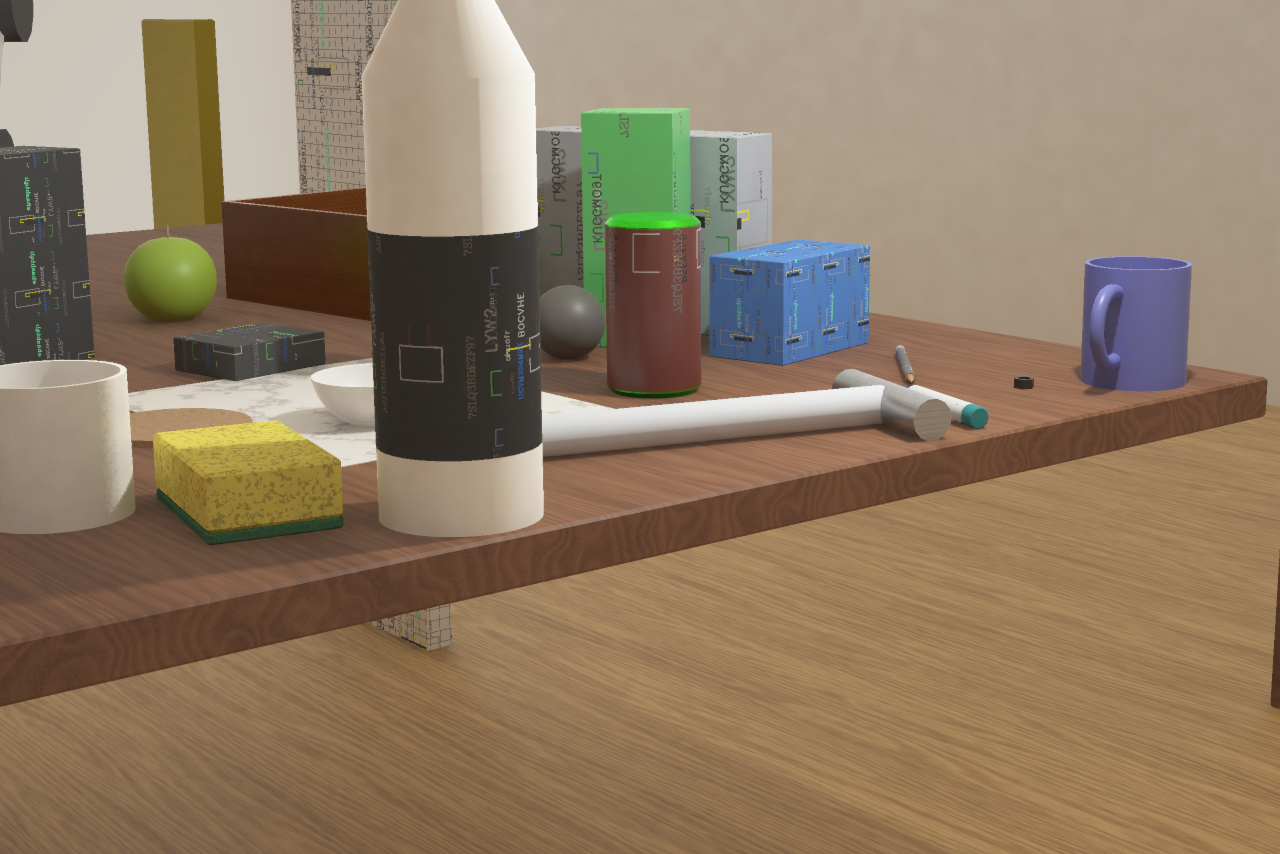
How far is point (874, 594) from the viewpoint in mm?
3061

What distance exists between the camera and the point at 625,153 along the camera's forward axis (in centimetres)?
153.0

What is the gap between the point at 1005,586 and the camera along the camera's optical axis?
3.096 meters

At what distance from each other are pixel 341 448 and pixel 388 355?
0.220 meters

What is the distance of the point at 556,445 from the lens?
1.183 meters

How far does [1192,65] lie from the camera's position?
4.458 metres

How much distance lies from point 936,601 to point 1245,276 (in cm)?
177.4

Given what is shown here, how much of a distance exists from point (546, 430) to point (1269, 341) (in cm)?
354.2

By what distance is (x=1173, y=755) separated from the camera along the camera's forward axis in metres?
2.406

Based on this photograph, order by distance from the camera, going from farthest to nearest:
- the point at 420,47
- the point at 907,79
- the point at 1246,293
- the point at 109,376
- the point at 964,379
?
the point at 907,79, the point at 1246,293, the point at 964,379, the point at 109,376, the point at 420,47

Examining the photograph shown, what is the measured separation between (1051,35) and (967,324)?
0.767m

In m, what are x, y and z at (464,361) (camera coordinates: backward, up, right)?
(-1.002, 0.033, -0.089)

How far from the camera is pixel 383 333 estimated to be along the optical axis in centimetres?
101.5

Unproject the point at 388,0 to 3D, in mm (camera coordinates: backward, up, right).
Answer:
(-2651, 569, -336)

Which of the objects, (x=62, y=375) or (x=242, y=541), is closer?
(x=242, y=541)

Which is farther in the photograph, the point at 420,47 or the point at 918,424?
the point at 918,424

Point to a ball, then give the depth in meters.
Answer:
(570, 322), 1.484 meters

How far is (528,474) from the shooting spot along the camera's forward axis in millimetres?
1036

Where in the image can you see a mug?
[1135,323]
